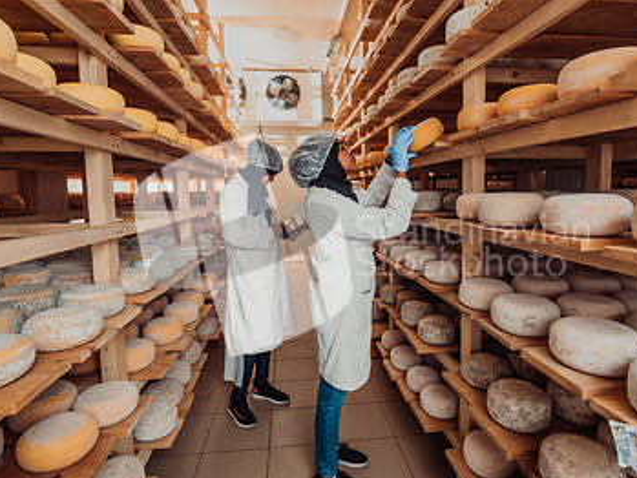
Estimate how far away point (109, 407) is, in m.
1.646
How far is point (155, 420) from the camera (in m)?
2.052
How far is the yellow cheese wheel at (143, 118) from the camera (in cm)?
202.3
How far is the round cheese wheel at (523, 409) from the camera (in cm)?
156.4
